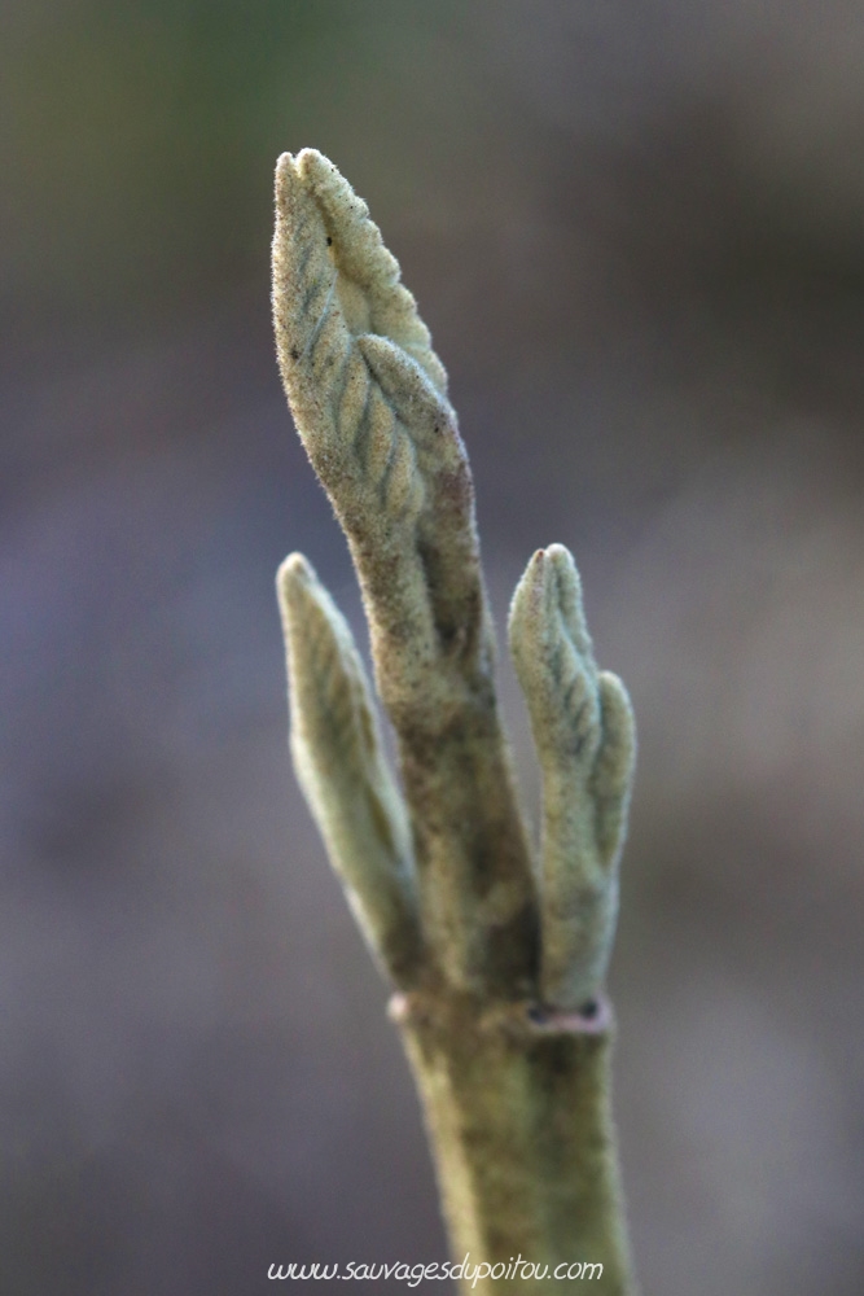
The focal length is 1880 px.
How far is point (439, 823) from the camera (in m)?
0.05
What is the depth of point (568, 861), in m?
0.05
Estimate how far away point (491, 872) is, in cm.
4.7
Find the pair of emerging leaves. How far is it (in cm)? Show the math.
Position in the image: (435, 649)
Endpoints: (306, 150), (533, 999)
Apparent span = √((533 − 306)² + (999 − 150)²) = 879 px
Real span ≈ 2.1 cm
Distance = focal length × real span / apparent span = 1880 × 2.1 / 879 = 4.5 cm
